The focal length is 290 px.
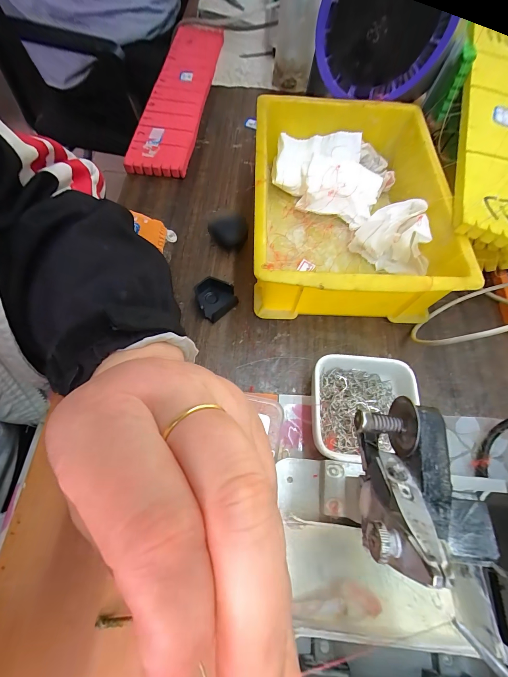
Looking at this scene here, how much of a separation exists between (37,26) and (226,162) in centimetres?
55.1

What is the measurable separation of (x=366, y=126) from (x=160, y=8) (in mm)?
592

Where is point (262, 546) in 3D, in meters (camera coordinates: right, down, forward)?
(0.002, 0.045, 0.063)

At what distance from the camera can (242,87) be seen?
46.5 centimetres

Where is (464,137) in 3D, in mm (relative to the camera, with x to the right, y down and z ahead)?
(203, -194, 280)

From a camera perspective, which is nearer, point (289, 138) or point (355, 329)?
point (355, 329)

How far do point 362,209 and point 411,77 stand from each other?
0.159 meters

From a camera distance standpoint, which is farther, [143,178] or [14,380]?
[143,178]

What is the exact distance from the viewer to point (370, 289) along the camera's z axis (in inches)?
8.71

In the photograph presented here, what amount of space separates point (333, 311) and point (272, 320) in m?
0.061

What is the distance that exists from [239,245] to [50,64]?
70.3 centimetres

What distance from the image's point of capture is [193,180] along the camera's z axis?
363 mm

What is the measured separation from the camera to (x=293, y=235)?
1.072 ft

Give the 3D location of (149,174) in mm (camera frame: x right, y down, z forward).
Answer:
(-129, -202, 359)

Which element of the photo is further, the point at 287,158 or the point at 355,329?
the point at 287,158

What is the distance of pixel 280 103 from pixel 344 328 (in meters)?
0.253

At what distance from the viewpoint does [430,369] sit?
0.271 meters

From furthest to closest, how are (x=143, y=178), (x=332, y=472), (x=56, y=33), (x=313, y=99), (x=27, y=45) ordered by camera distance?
(x=27, y=45), (x=56, y=33), (x=143, y=178), (x=313, y=99), (x=332, y=472)

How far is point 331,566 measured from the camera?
0.185m

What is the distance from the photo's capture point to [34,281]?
0.173 metres

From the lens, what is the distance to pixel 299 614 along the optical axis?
0.537ft

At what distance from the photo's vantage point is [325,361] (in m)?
0.241

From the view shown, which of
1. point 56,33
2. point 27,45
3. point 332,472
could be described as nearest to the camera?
point 332,472
